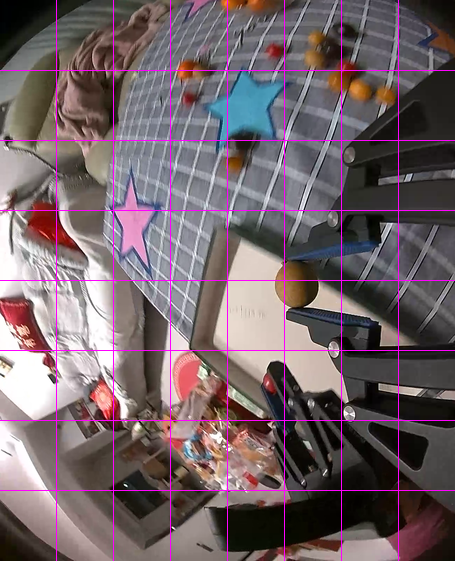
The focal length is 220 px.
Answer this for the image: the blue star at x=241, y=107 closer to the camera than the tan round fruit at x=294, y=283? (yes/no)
No
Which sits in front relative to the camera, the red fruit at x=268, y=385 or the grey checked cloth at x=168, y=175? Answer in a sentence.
Of the red fruit at x=268, y=385 and the grey checked cloth at x=168, y=175, the lower depth value goes to the red fruit.
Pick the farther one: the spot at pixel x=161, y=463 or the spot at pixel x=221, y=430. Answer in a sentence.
Comparing the spot at pixel x=161, y=463 with the spot at pixel x=221, y=430, the object at greater depth is the spot at pixel x=161, y=463.
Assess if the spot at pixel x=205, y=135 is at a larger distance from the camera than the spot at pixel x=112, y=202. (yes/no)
No
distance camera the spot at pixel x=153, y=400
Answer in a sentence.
The z-distance from the camera to the spot at pixel x=153, y=400 is 247.7 centimeters.
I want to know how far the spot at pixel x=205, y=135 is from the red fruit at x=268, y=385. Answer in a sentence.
Between the spot at pixel x=205, y=135 and the red fruit at x=268, y=385, the distance is 31.3 centimeters.
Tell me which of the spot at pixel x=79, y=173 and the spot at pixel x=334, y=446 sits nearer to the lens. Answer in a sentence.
Between the spot at pixel x=79, y=173 and the spot at pixel x=334, y=446, the one closer to the camera is the spot at pixel x=334, y=446.
